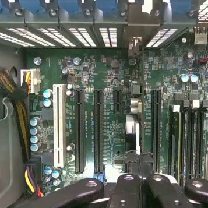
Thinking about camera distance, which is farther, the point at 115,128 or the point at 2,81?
the point at 115,128

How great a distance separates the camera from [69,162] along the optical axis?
10.07 inches

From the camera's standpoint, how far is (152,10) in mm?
131

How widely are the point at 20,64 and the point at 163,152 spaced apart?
0.178 metres

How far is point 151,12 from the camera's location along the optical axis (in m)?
0.132

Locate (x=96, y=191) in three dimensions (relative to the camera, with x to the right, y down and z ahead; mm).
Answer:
(-3, 38, 102)

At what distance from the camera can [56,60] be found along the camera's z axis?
246 millimetres

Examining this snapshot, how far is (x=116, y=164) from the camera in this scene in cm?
25.4

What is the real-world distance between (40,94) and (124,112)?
92 mm

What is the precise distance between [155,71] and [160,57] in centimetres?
1.6

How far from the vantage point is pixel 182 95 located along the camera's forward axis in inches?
9.38

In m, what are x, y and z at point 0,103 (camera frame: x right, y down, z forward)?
(-0.091, -0.001, 0.211)

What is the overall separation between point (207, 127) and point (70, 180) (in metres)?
0.160

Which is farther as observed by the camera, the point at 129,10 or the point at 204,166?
the point at 204,166

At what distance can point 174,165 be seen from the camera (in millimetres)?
247

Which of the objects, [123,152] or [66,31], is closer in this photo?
[66,31]

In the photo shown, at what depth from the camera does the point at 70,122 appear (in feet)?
0.824

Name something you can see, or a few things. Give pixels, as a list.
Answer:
- gpu (140,96)
